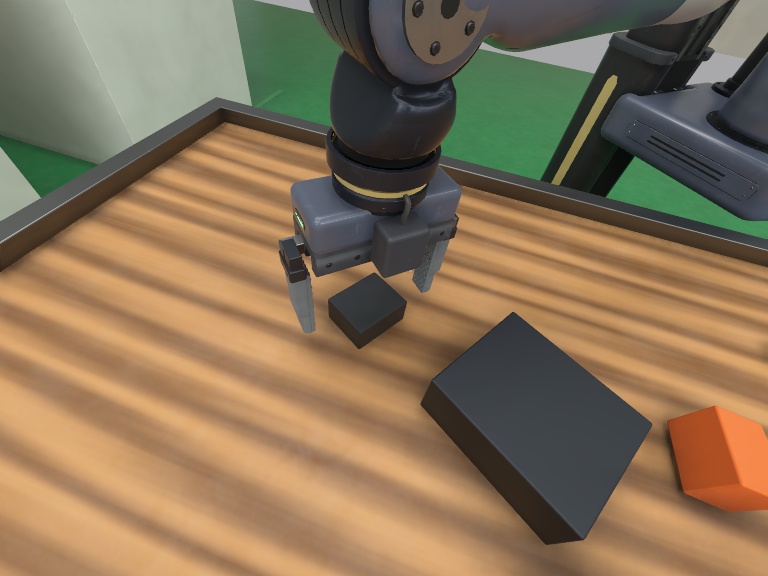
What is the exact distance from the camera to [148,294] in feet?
1.122

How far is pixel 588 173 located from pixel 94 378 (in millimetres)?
873

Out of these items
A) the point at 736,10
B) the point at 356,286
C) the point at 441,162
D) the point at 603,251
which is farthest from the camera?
the point at 736,10

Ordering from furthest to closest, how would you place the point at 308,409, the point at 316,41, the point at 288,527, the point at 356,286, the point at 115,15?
the point at 316,41 → the point at 115,15 → the point at 356,286 → the point at 308,409 → the point at 288,527

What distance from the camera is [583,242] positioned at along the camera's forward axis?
466 mm

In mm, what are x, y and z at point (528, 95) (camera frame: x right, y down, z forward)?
(1303, -1735, 3070)

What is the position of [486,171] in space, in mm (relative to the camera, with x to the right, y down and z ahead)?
(154, -175, 512)

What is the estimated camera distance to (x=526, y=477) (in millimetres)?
222

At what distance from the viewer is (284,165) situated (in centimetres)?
51.2

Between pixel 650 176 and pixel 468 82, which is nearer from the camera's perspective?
pixel 650 176

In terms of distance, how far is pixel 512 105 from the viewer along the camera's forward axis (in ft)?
9.458

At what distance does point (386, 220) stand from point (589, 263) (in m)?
0.346

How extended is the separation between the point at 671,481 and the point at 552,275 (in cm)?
22.5

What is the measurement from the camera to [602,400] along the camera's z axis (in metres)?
0.263

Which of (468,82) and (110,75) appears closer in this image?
(110,75)

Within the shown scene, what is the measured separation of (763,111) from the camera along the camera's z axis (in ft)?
1.579

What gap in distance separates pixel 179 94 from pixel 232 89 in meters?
0.435

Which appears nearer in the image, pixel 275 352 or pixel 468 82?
pixel 275 352

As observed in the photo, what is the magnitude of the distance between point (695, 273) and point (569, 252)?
6.59 inches

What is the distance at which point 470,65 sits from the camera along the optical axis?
11.289 ft

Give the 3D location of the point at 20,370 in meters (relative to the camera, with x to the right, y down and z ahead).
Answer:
(-0.301, 0.068, 0.282)

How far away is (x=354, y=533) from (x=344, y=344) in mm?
149

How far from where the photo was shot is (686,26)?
54.0cm
